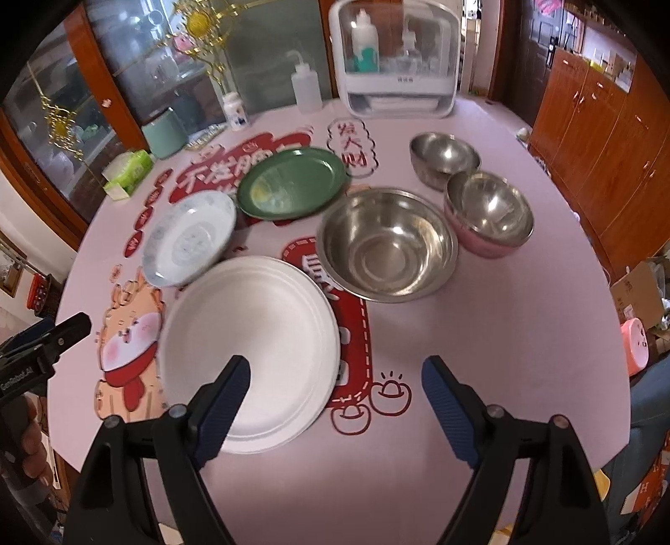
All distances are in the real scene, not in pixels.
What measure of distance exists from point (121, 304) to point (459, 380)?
1.686 feet

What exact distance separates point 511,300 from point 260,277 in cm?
31.5

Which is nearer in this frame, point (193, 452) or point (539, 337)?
point (193, 452)

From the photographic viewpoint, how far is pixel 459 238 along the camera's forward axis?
0.273 metres

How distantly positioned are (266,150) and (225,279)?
1.001ft

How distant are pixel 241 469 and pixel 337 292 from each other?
0.234 m

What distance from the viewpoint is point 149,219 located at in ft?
1.350

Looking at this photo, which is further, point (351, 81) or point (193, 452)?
point (351, 81)

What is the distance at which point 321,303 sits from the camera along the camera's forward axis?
270 mm

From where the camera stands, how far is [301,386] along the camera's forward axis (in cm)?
24.9

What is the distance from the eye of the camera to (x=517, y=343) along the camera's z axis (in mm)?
242

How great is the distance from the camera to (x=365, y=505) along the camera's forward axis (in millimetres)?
188

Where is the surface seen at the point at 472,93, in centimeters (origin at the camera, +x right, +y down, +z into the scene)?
(164.0, -235.2, 207.6)

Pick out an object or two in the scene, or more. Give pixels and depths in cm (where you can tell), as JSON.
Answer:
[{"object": "small steel bowl", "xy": [444, 157], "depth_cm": 33.6}, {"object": "white sterilizer box", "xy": [398, 59]}, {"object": "pale blue patterned plate", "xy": [189, 239], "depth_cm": 35.5}, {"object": "large white plate", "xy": [251, 344], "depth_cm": 27.7}, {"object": "large steel bowl", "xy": [390, 247], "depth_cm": 31.4}, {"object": "green plate", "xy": [293, 185], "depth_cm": 38.1}]

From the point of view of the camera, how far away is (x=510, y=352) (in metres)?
0.239

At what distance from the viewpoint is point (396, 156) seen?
1.313ft

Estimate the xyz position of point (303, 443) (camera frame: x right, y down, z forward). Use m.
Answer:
(-0.033, 0.157, 0.225)
